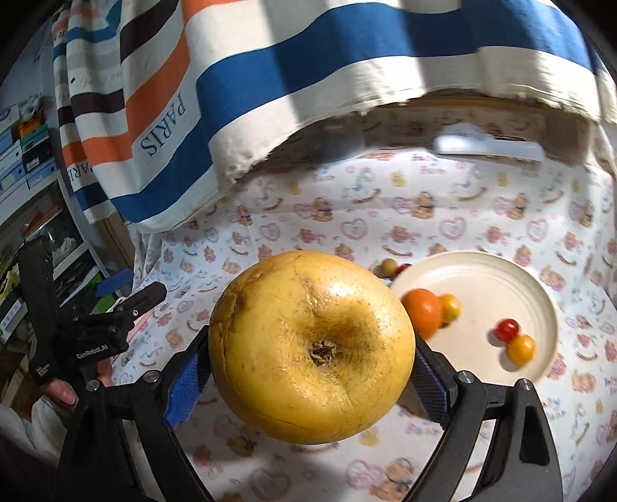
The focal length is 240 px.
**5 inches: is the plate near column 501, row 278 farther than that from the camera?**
Yes

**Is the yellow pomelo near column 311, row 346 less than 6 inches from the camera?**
Yes

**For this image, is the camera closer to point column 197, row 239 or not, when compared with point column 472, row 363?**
No

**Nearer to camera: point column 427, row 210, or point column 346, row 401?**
Point column 346, row 401

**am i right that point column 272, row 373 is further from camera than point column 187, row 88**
No

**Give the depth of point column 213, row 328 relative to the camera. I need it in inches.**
3.1 inches

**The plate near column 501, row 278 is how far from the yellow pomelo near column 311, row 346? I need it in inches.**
10.4 inches

